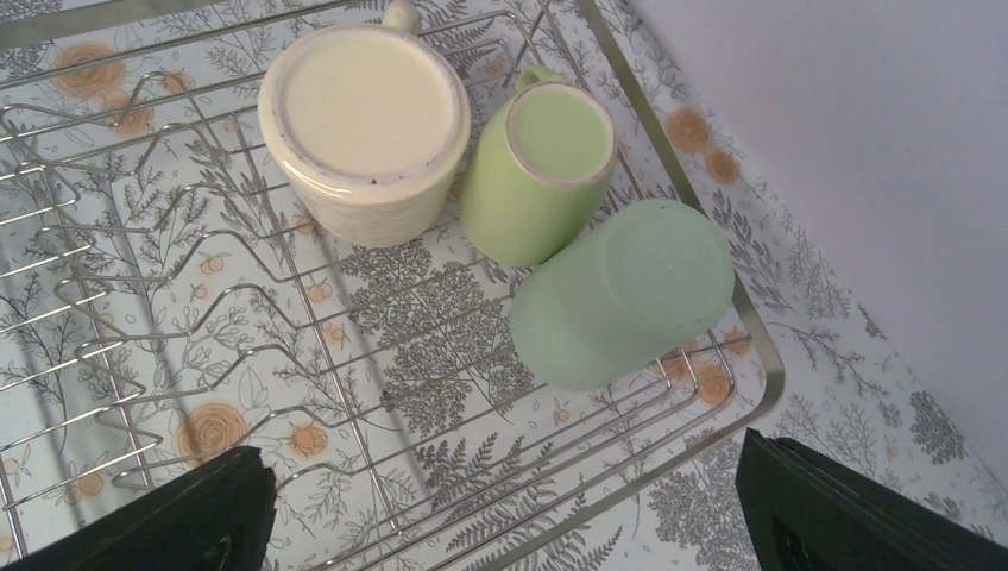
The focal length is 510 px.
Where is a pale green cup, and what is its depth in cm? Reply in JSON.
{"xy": [543, 157], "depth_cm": 24.2}
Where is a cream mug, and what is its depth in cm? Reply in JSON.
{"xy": [365, 119], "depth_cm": 24.7}
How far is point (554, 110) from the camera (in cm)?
24.8
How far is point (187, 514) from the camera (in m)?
0.07
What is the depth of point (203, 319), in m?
0.31
